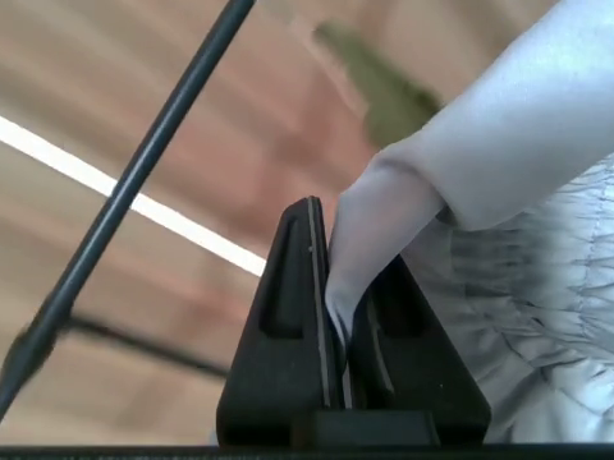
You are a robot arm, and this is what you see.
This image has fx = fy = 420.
How far does point x=18, y=286 lie from the point of view of this shot (cm)?
Answer:
Roughly 63.9 cm.
Estimate the distance between the camera and point x=17, y=180. (in cm)
Answer:
Roughly 60.3 cm.
How far off is point x=100, y=438 from whoever took this picture (cm)?
Answer:
Roughly 77.3 cm.
